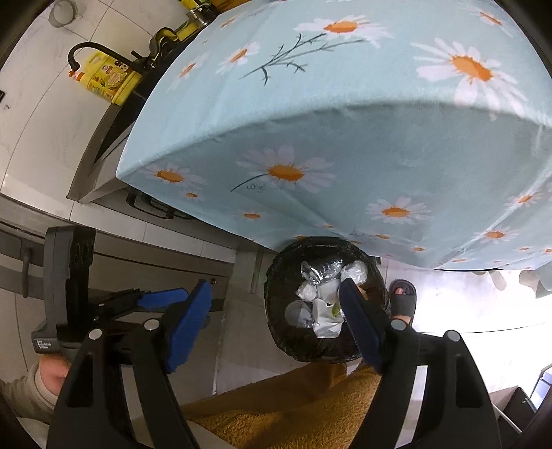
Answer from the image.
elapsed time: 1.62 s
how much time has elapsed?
The elapsed time is 1.62 s.
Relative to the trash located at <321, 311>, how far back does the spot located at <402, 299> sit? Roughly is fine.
Approximately 26 centimeters.
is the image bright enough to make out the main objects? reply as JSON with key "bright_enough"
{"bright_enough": true}
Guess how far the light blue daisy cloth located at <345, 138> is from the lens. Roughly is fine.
Approximately 8 centimeters.
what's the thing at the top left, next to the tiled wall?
a yellow bottle
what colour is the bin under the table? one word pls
Black
